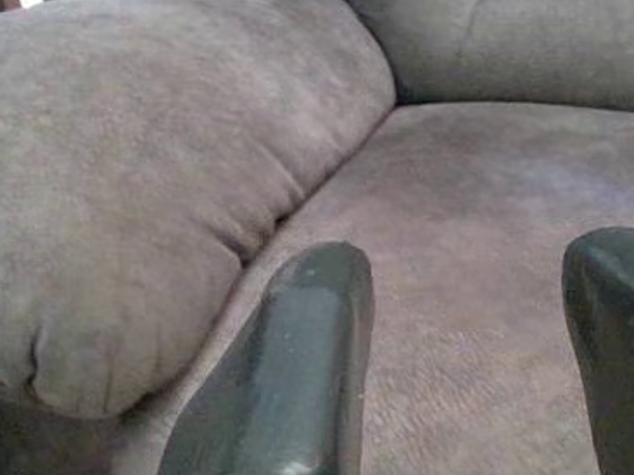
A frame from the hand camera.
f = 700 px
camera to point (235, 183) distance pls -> ~44.8 centimetres
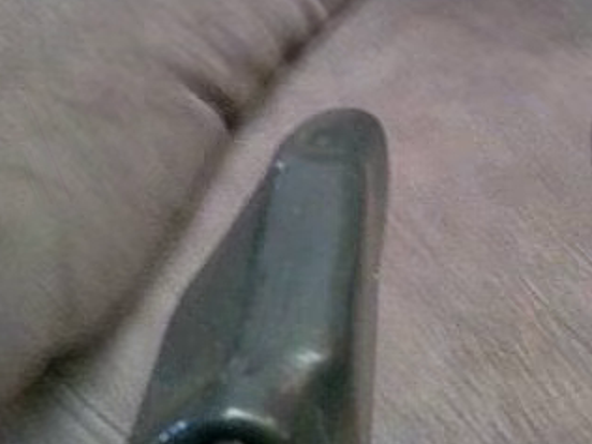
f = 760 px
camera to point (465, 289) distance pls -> ~23.6 centimetres
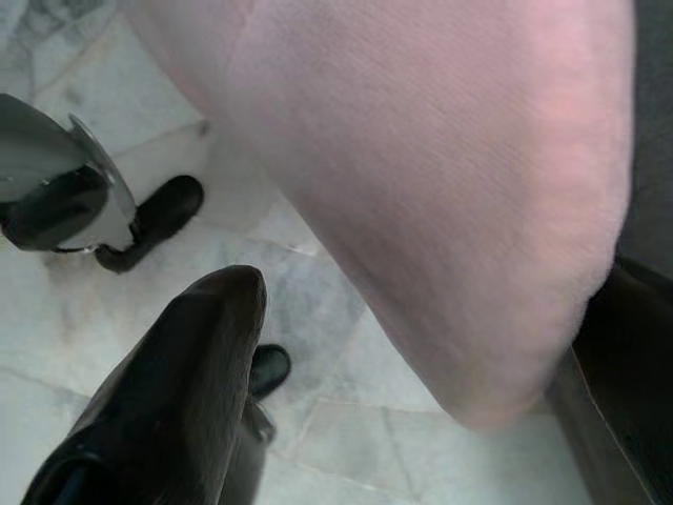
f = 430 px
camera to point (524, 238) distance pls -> ~6.5 centimetres
